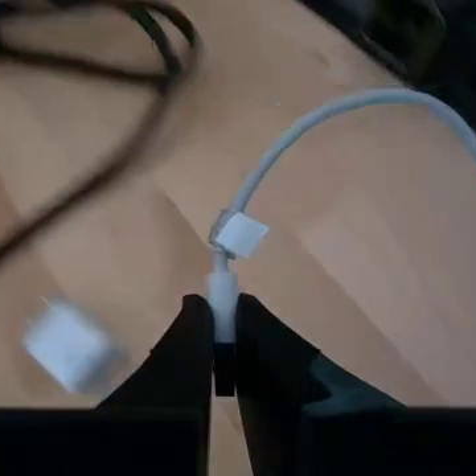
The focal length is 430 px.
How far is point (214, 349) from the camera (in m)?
0.091
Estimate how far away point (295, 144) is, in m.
0.281
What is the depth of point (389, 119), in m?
0.276
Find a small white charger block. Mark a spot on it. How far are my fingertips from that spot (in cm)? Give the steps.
Where the fingertips would meet: at (217, 316), depth ~ 11.0 cm
Small white charger block: at (70, 345), depth ~ 22.0 cm
Forward = object depth - fingertip depth = 22.0 - 11.0 = 11.0 cm
Right of the fingertips ~ -6.5 cm
Down from the fingertips ~ 3.4 cm
Total distance = sqrt(forward**2 + right**2 + down**2) = sqrt(11.0**2 + (-6.5)**2 + 3.4**2) = 13.2 cm
